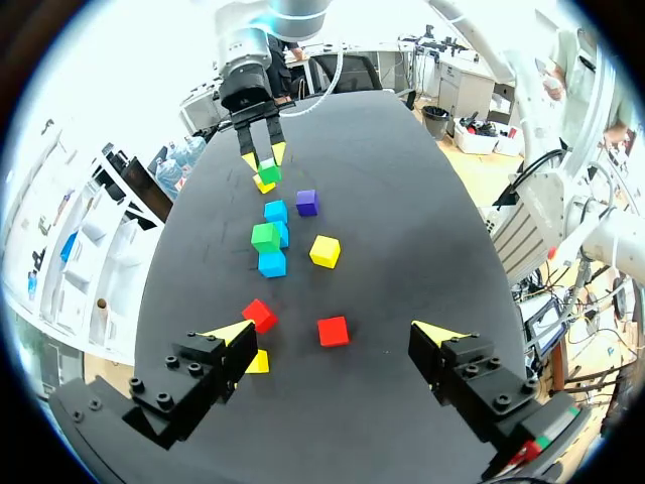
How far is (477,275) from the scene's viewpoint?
0.255m

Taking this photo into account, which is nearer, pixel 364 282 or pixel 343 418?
pixel 343 418

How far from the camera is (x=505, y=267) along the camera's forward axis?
1.724 ft

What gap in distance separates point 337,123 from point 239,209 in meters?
0.349

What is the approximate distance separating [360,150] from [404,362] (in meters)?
0.408

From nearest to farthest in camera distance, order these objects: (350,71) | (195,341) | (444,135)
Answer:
(195,341), (350,71), (444,135)

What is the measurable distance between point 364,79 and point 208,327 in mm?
1577

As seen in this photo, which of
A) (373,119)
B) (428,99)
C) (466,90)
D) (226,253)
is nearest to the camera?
(226,253)

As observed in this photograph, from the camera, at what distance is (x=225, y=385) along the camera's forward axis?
0.213 ft

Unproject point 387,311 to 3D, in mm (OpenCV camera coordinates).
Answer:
(70, 82, 255)

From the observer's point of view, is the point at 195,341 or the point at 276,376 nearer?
the point at 195,341

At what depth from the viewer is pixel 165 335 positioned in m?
0.267

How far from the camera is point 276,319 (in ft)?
0.874

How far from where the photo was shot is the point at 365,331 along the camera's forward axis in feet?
0.805

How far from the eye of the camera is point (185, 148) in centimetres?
155.2

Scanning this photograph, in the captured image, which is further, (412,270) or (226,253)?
(226,253)

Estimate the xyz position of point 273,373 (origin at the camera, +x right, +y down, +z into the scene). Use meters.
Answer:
(-0.075, 0.163, 0.230)

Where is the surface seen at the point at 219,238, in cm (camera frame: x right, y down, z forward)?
(-21.2, -1.5, 35.7)

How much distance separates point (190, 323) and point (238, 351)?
0.282 metres

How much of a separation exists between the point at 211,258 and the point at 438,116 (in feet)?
6.396

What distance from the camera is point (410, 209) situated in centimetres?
33.0

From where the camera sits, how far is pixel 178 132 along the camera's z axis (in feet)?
6.481

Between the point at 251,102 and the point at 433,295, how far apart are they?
38.4 centimetres
